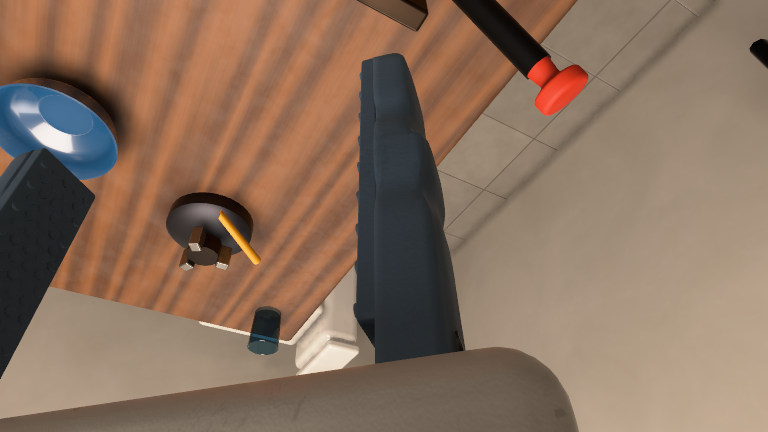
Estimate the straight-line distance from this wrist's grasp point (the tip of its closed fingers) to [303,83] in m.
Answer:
0.60

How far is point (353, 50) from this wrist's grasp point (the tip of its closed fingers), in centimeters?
56.5

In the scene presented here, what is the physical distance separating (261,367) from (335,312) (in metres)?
0.53

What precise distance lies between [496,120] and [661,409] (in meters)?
1.03

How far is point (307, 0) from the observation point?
2.007ft

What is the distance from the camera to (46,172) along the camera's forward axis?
0.467ft

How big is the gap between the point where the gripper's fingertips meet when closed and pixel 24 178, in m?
0.10

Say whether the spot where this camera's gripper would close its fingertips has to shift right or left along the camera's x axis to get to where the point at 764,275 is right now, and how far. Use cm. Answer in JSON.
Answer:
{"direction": "right", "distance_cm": 86.3}

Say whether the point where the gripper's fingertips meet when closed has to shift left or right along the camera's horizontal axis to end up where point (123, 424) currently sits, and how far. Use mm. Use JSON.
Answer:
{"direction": "left", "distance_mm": 29}

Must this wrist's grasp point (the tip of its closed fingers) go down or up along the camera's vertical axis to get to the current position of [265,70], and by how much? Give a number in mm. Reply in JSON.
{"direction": "up", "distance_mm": 170}

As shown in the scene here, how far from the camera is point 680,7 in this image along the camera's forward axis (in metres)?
1.47

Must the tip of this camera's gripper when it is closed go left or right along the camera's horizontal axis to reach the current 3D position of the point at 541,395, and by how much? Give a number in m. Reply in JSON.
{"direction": "right", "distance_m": 0.020}

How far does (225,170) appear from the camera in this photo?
0.82 meters

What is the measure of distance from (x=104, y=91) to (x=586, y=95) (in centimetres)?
150.3

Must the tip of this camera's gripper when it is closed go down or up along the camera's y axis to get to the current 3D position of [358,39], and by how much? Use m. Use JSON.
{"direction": "up", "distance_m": 0.202}

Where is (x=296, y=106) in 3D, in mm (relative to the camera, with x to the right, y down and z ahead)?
(-130, -163, 728)

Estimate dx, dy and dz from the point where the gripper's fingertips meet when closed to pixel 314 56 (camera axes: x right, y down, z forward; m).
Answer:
(-0.091, -0.185, 0.536)

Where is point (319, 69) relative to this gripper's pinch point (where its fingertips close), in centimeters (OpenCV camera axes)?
(-8.7, -17.2, 55.0)

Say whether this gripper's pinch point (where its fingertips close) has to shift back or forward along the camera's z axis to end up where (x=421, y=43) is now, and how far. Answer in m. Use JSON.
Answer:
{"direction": "forward", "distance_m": 0.525}

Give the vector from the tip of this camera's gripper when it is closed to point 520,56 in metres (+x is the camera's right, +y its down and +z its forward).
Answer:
(0.113, -0.096, 0.261)
